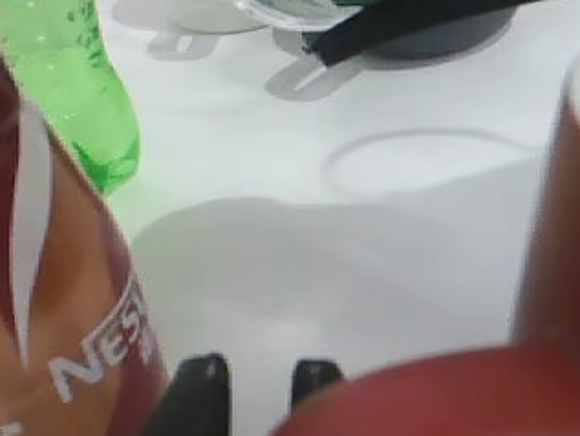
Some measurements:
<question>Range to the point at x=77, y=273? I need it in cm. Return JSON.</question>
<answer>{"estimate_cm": 17.5}</answer>
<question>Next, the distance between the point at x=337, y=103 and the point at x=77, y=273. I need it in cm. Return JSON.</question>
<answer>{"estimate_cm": 21.3}</answer>
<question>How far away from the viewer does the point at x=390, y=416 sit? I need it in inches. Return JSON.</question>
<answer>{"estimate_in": 2.9}</answer>
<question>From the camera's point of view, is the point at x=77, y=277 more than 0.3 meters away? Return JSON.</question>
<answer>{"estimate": false}</answer>
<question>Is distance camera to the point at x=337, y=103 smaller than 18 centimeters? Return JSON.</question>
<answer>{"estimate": false}</answer>
